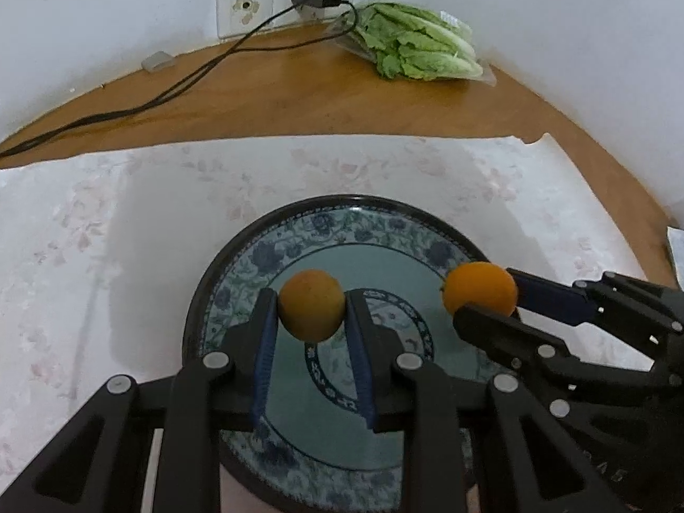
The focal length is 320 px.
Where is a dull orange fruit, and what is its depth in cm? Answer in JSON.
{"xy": [312, 304], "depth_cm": 10.8}
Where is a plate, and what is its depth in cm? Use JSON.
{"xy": [236, 278], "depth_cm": 15.5}
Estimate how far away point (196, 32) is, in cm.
34.9
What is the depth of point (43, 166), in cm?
20.1
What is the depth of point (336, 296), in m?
0.111
